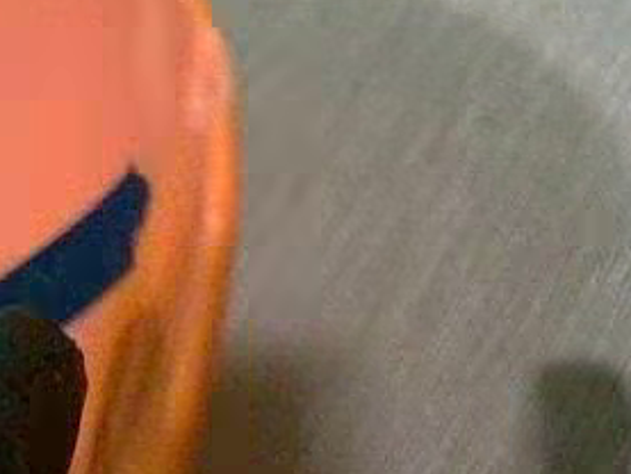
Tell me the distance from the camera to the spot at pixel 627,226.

16 cm

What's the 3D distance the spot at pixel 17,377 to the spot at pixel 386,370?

8 cm

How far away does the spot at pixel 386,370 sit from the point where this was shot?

16 cm

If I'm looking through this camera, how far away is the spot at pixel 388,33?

22 cm

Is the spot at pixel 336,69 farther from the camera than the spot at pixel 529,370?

yes

